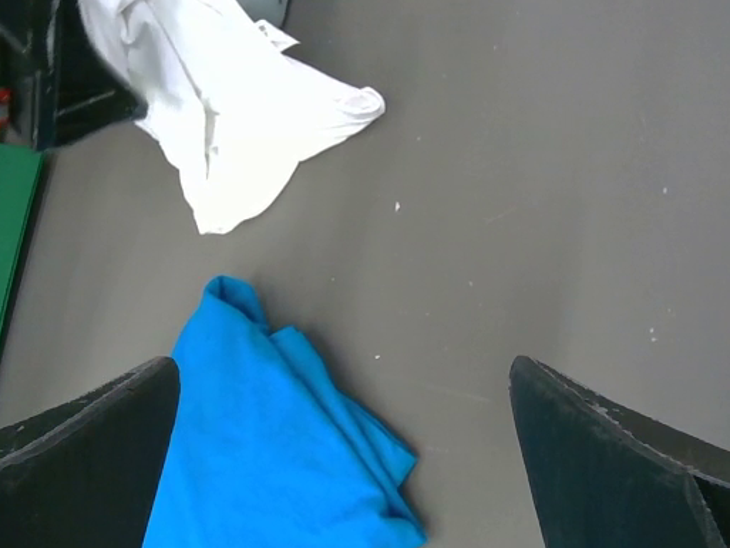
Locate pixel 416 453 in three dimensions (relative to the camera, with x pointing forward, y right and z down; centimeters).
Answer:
(35.8, 3.3, 11.6)

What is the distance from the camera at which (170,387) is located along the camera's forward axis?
0.140m

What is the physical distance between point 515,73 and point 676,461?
0.350m

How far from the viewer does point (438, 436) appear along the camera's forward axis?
354 millimetres

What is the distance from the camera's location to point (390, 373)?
37.5 cm

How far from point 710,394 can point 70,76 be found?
392 millimetres

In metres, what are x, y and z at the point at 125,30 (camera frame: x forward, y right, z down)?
(0.369, -0.158, -0.161)

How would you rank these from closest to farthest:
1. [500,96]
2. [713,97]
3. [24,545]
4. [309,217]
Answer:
1. [24,545]
2. [713,97]
3. [500,96]
4. [309,217]

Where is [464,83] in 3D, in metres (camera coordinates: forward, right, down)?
(0.399, 0.070, -0.135)

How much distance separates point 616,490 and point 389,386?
288mm

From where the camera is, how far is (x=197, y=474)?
1.172ft

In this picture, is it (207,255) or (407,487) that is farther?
(207,255)

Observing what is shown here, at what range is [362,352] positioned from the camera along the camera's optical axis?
0.386 m

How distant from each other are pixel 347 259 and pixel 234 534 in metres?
0.198

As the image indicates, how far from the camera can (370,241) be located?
1.318ft

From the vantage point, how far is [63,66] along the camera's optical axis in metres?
0.299

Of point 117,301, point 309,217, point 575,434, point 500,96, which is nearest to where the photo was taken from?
point 575,434

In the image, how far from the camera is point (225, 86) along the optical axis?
399 millimetres

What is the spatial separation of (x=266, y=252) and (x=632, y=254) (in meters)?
0.257

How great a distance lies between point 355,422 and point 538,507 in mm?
235

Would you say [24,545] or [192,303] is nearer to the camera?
[24,545]

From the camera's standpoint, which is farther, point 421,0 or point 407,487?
point 421,0

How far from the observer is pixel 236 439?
1.159 ft
